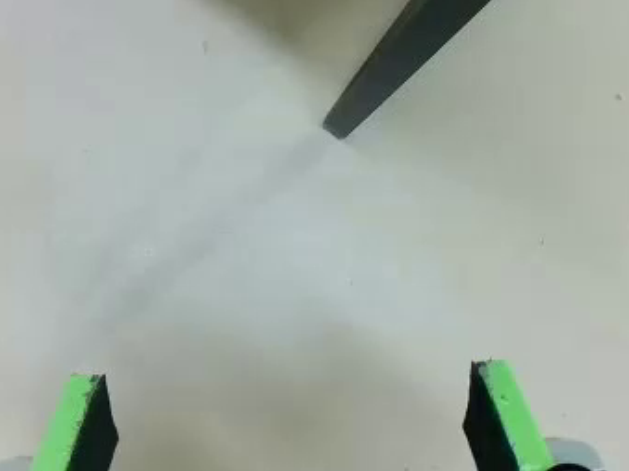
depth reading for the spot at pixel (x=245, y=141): 26 centimetres
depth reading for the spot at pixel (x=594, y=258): 29 centimetres
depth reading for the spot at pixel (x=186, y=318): 25 centimetres
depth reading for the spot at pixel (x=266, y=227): 26 centimetres
